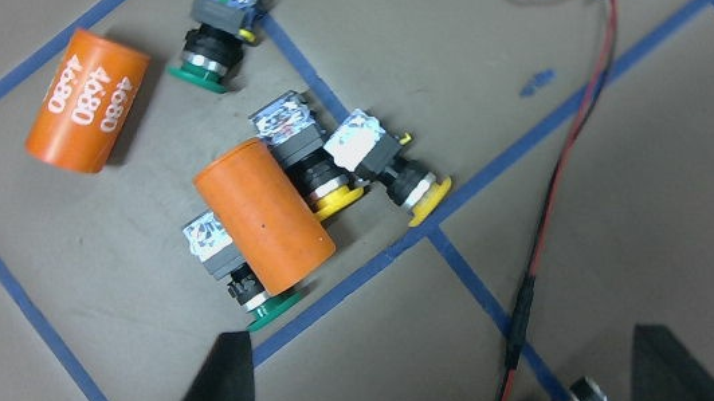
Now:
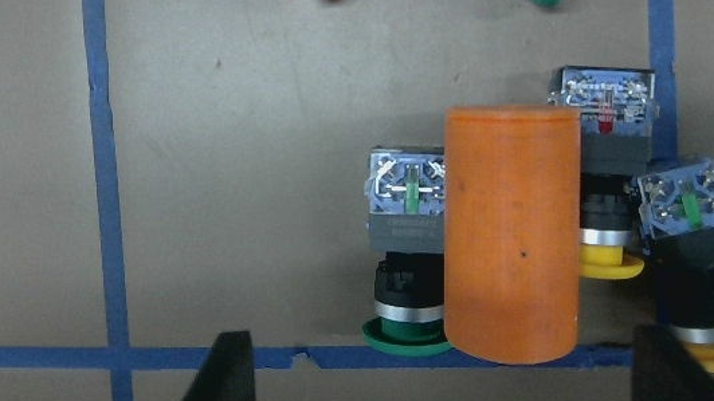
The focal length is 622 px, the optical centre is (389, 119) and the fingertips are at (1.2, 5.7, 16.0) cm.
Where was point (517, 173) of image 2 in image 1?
[237, 188]
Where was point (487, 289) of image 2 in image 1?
[261, 254]
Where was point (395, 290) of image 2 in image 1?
[248, 290]
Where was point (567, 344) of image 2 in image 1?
[321, 254]
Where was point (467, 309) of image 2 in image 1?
[262, 271]
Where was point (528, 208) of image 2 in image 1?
[251, 201]
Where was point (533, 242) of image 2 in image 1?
[264, 217]
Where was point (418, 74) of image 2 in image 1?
[191, 170]
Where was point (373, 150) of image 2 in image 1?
[184, 228]
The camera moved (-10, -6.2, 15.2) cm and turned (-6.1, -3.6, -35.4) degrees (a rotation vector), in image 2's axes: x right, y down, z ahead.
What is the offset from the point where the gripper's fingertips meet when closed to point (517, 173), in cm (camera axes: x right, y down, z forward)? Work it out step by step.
In image 1: (237, 188)
Lens distortion: small
Corrected for the turn = (237, 188) rotated by (6.1, 3.6, 35.4) degrees = (283, 37)
Parallax in x = 283 - 517 = -234 px
Pixels from centre = 283 - 389 = -106 px
Depth = (focal length * move right - pixels from centre * move ahead) / parallax = (622 * (-10) - (-106) * 15.2) / (-234) = (-6220 - (-1611.2)) / (-234) = -4608.8 / (-234) = 19.7 cm
Right of the camera = (x - centre x) * depth / focal length = (517 - 389) * 19.7 / 622 = 4.1 cm
Down from the camera = (y - centre y) * depth / focal length = (173 - 119) * 19.7 / 622 = 1.7 cm
From the fingertips = (right, down, depth) - fingertips = (4.1, 1.7, 19.7) - (1.2, 5.7, 16.0) = (2.9, -4.0, 3.7) cm
Between the fingers? no
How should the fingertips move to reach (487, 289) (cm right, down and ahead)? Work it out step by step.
In image 1: (261, 254)
Lens distortion: small
Corrected for the turn = (261, 254) rotated by (6.1, 3.6, 35.4) degrees = (267, 104)
Parallax in x = 267 - 487 = -220 px
Pixels from centre = 267 - 389 = -122 px
Depth = (focal length * move right - pixels from centre * move ahead) / parallax = (622 * (-10) - (-122) * 15.2) / (-220) = (-6220 - (-1854.4)) / (-220) = -4365.6 / (-220) = 19.8 cm
Right of the camera = (x - centre x) * depth / focal length = (487 - 389) * 19.8 / 622 = 3.1 cm
Down from the camera = (y - centre y) * depth / focal length = (289 - 119) * 19.8 / 622 = 5.4 cm
From the fingertips = (right, down, depth) - fingertips = (3.1, 5.4, 19.8) - (1.2, 5.7, 16.0) = (1.9, -0.3, 3.8) cm
Between the fingers? no
